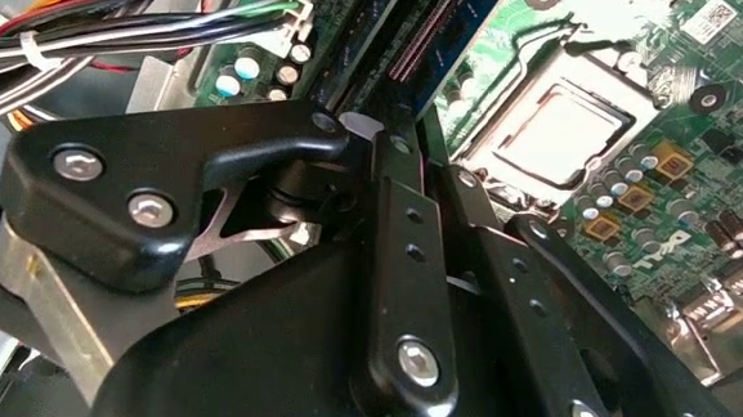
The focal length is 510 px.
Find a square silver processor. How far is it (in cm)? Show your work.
Pixel: (574, 113)
Edges: (504, 184), (617, 71)
Apparent size = sqrt((617 - 504)^2 + (184 - 71)^2) = 160 px
Actual size: about 5.5 cm
Depth = focal length * actual size / apparent size = 510 * 5.5 / 160 = 17.5 cm
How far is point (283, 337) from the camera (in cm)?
6.8
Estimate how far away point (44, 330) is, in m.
0.07
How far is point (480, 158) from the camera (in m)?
0.19
